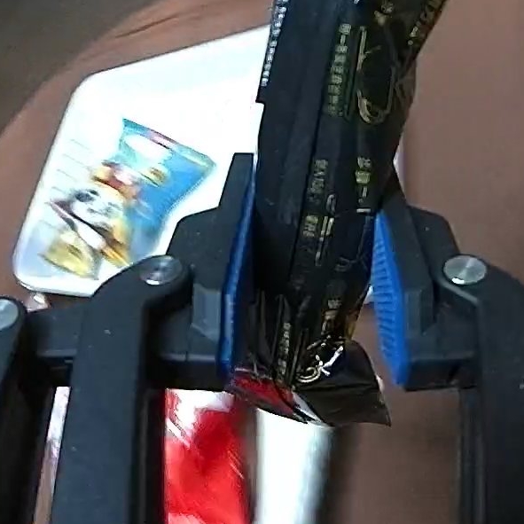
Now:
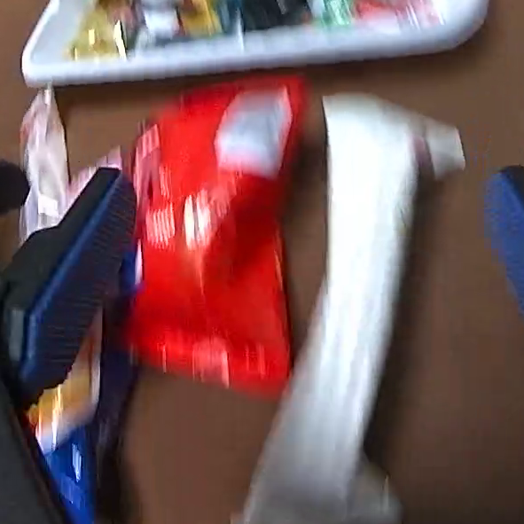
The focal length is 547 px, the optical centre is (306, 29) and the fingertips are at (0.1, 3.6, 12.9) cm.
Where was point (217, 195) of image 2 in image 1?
[182, 417]
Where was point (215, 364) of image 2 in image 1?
out of view
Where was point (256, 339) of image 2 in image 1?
[221, 520]
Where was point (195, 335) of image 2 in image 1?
[176, 511]
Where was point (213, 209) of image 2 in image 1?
[177, 432]
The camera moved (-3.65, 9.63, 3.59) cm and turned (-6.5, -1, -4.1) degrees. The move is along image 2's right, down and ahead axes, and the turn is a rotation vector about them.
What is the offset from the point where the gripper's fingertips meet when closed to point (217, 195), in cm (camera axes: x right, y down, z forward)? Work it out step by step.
Same point in image 1: (182, 417)
Lens distortion: too large to triangulate
Depth by eye ≈ 18.9 cm
Right of the camera ≈ -3.2 cm
Down from the camera ≈ 6.0 cm
Offset = (right, down, depth) − fingertips = (-3.2, 6.0, 18.9) − (0.1, 3.6, 12.9) = (-3.3, 2.4, 6.0) cm
Between the fingers? no
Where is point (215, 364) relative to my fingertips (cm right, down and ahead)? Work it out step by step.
Same point in image 1: out of view, so can't triangulate
Depth by eye ≈ 16.9 cm
Right of the camera ≈ -3.3 cm
Down from the camera ≈ 12.2 cm
Offset = (right, down, depth) − fingertips = (-3.3, 12.2, 16.9) − (0.1, 3.6, 12.9) = (-3.4, 8.6, 4.0) cm
Between the fingers? no
